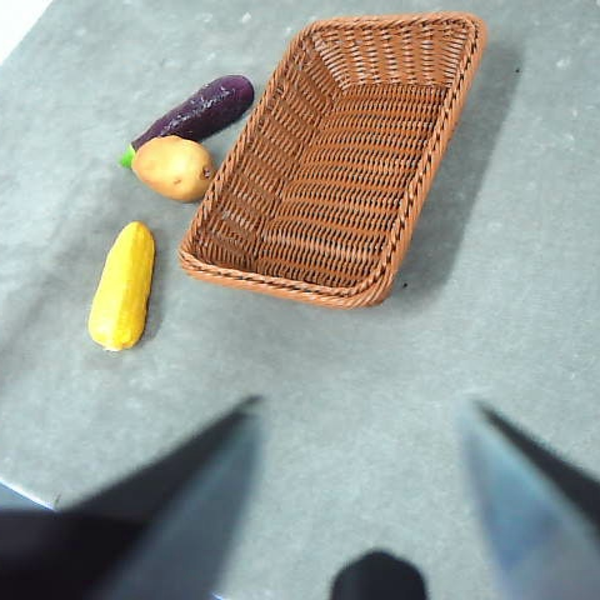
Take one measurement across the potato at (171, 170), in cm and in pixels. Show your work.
True size ≈ 5.7 cm
Edges: (160, 193), (186, 141)
Apparent size = √((186 − 160)² + (193 − 141)²) = 58 px
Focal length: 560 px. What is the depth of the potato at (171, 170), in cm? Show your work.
Depth = focal length × true size / apparent size = 560 × 5.7 / 58 = 55.0 cm
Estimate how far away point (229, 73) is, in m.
0.656
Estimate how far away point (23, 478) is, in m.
0.484
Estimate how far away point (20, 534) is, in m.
0.054
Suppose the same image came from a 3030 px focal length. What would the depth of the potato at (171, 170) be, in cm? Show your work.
Depth = focal length × true size / apparent size = 3030 × 5.7 / 58 = 297.8 cm
